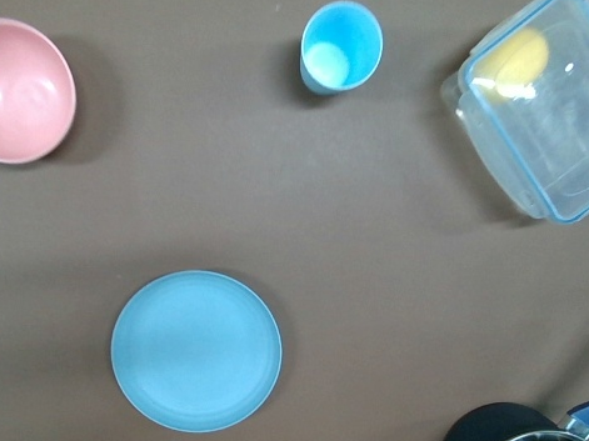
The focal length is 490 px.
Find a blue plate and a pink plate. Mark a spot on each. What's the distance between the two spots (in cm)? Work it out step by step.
Blue plate: at (196, 342), depth ≈ 58.6 cm
Pink plate: at (5, 80), depth ≈ 51.2 cm
Offset in the image plane ≈ 34.9 cm
Depth offset = 58.6 − 51.2 = 7.4 cm
Straight-line distance = √(offset in the image plane² + depth offset²) = √(34.9² + 7.4²) = 35.7 cm
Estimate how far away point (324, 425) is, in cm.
61.3
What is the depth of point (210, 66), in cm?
52.5
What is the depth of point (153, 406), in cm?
59.3
